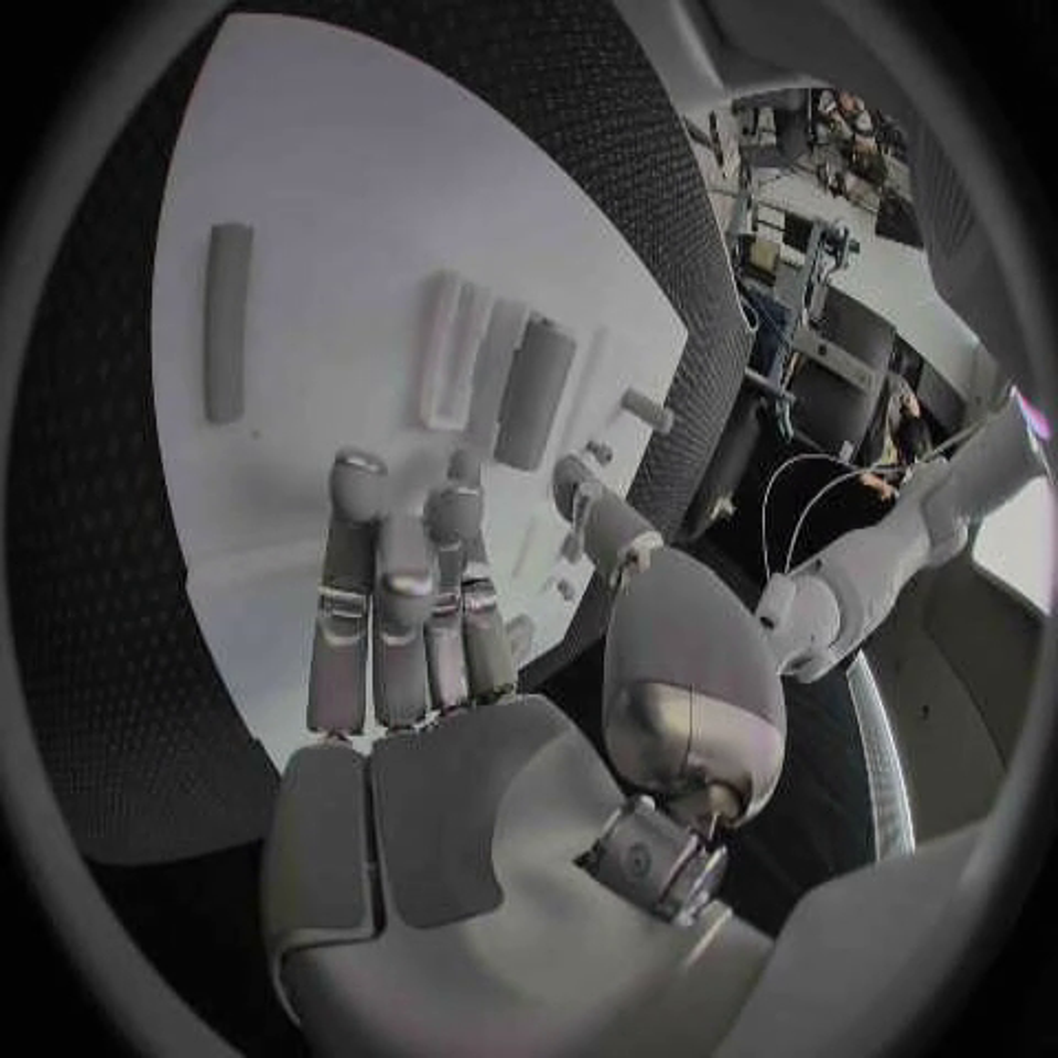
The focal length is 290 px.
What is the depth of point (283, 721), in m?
0.146
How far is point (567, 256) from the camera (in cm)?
13.6
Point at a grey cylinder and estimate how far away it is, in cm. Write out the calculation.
Position in the image: (534, 384)
Endpoints: (507, 387), (557, 402)
Span in the image = sqrt((557 - 507)^2 + (402 - 387)^2) = 52 px
Actual span ≈ 2.5 cm
Depth = focal length * actual span / span in the image = 290 * 2.5 / 52 = 13.9 cm
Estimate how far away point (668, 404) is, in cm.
31.5
